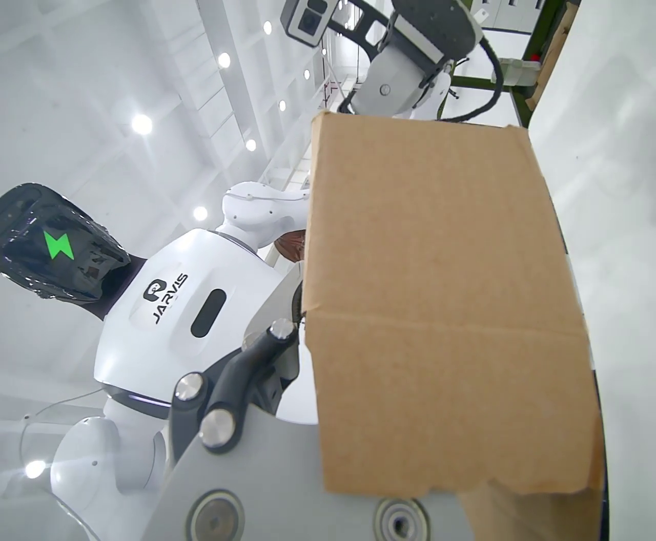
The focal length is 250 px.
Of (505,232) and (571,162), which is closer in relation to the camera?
(505,232)

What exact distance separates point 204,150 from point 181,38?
1697mm

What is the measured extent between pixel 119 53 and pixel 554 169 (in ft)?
15.840

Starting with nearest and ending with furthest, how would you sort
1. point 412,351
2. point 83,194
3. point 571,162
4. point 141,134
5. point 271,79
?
point 412,351 → point 571,162 → point 83,194 → point 141,134 → point 271,79

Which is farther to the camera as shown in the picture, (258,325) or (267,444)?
(258,325)

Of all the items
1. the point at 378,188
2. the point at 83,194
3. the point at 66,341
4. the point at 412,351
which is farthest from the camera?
the point at 83,194

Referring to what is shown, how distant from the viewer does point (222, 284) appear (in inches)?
13.86

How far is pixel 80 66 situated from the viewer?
105.50 inches

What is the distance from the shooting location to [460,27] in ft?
0.384

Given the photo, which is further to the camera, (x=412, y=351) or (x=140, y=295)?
(x=140, y=295)

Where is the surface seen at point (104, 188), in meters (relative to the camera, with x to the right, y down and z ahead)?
(-3.164, -1.070, 3.427)

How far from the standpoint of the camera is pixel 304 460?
0.170ft

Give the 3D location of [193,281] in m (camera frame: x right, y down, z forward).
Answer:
(-0.172, 0.028, 0.332)

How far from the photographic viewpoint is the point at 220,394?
0.064 m

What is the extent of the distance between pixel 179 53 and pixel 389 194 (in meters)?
5.102

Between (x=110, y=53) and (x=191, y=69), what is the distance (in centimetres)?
112.8

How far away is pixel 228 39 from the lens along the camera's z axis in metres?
3.818

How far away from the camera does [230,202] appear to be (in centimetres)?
48.3

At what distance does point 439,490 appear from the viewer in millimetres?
46

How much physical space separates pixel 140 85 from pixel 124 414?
4.737 m

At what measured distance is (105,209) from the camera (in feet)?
11.484

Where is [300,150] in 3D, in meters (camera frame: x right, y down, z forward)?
(-0.497, -2.775, 6.070)

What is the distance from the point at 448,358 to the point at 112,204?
479.8 centimetres
